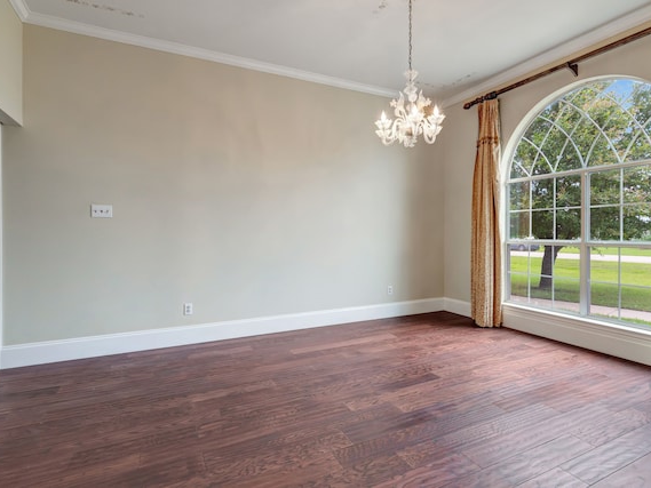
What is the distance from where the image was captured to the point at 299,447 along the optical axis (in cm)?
201

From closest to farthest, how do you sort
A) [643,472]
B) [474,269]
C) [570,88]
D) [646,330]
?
[643,472], [646,330], [570,88], [474,269]

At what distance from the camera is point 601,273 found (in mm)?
3571

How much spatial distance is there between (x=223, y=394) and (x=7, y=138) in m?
2.97

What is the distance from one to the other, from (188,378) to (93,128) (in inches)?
100

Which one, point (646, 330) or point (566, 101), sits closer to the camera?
point (646, 330)

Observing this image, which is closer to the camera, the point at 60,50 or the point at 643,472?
the point at 643,472

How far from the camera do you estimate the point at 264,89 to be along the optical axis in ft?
13.6

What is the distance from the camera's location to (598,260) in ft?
11.8

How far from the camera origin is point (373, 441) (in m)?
2.04

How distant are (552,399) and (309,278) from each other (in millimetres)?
2775

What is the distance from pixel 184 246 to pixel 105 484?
2405 millimetres

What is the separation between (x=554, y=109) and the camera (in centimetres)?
399

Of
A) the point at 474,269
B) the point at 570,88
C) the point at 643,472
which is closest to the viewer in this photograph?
the point at 643,472

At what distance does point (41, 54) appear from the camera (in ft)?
10.7

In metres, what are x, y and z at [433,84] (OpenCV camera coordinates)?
(1.44, -2.13, 4.62)

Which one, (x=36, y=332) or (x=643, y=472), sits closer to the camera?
(x=643, y=472)

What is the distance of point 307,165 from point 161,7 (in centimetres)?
208

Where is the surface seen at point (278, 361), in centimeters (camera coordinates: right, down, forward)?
(-44, 112, 334)

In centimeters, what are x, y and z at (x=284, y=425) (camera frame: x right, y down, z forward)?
(-26, 116, 224)

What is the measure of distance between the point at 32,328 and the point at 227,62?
3.31 meters

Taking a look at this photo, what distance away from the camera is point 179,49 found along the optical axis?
3700mm

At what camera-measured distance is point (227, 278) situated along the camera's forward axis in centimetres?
401
